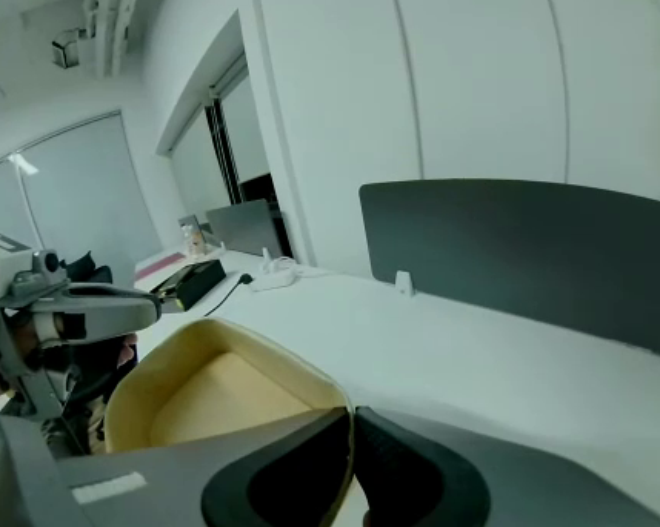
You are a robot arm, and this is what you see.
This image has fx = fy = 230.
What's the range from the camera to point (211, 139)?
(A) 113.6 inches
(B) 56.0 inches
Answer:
(B) 56.0 inches
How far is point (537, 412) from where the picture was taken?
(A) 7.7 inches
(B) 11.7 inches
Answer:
(A) 7.7 inches
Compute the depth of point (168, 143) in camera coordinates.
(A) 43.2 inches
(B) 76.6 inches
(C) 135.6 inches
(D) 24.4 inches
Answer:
(B) 76.6 inches
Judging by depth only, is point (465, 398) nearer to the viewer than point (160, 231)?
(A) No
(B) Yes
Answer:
(B) Yes
